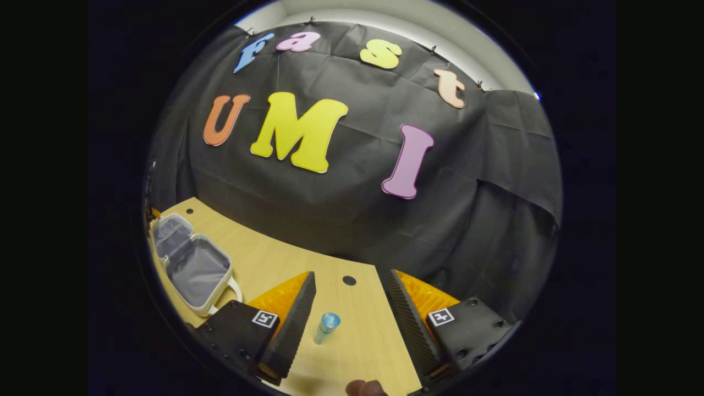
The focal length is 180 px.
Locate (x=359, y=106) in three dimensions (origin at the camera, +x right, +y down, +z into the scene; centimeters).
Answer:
(4.1, -48.1, 59.3)

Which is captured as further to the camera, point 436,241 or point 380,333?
point 436,241

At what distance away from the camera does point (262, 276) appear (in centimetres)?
49.9

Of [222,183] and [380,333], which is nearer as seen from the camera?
[380,333]

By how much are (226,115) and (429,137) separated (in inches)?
36.02

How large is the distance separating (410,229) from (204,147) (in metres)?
1.072

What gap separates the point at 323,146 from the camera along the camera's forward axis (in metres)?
0.639

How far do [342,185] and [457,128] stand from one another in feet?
1.993

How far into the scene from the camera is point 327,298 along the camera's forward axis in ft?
1.691

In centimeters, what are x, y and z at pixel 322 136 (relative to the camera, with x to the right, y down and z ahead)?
(-10.2, -33.7, 62.8)

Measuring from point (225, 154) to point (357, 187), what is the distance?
24.08 inches

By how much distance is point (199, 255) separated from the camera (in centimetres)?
41.5

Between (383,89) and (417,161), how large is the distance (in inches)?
14.94

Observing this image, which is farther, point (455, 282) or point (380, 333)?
point (455, 282)

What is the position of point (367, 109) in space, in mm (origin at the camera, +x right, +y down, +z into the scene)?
(74, -466, 598)

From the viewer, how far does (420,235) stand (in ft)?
2.550

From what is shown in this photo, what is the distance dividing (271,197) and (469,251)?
3.186 feet

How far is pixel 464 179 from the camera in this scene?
0.721 meters

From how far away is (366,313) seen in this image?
497mm

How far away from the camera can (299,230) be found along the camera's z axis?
0.740 meters

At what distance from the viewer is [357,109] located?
59.8 centimetres
